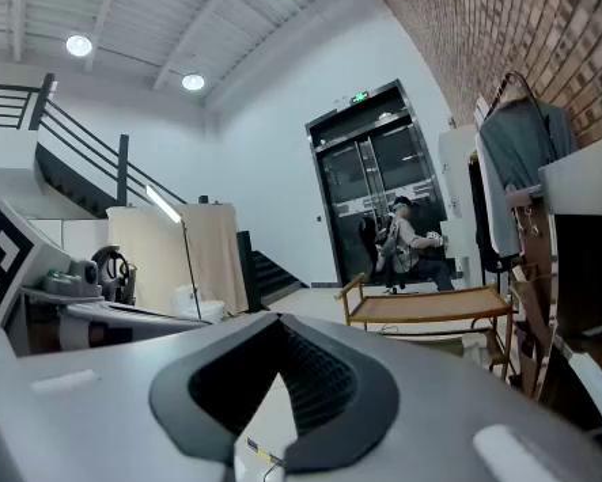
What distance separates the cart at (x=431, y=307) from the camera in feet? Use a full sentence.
The camera's distance to the cart at (x=431, y=307) comes out to 2.7 ft.

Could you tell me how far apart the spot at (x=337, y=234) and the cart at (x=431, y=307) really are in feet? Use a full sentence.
The distance from the spot at (x=337, y=234) to the cart at (x=431, y=307) is 9.7 ft.

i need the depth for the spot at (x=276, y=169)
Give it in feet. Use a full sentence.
From the lens, the spot at (x=276, y=169) is about 13.2 ft away.

